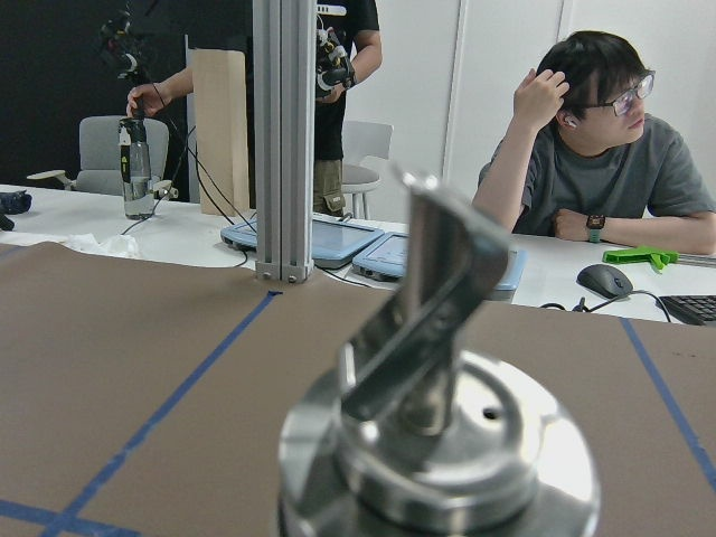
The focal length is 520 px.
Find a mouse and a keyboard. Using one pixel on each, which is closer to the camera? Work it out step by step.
Mouse: pixel (605, 280), depth ≈ 92.6 cm
Keyboard: pixel (689, 308), depth ≈ 83.5 cm
Depths: 83.5 < 92.6
Closer: keyboard
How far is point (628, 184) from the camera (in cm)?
121.0
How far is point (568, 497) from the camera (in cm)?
16.0
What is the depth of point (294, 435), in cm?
18.4
